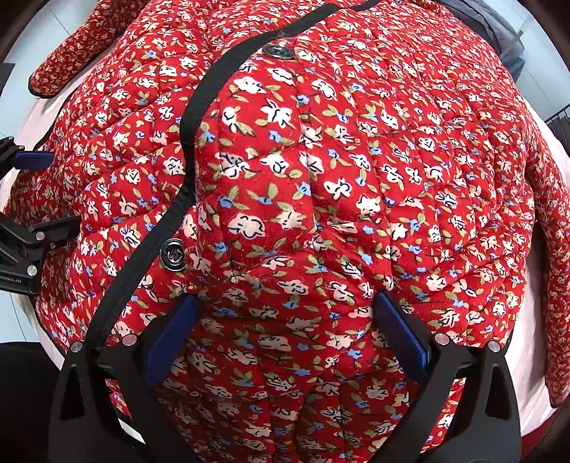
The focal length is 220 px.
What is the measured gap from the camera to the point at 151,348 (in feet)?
0.205

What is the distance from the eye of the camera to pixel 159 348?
0.218 feet

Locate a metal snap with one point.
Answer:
(173,255)

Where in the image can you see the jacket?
[356, 178]
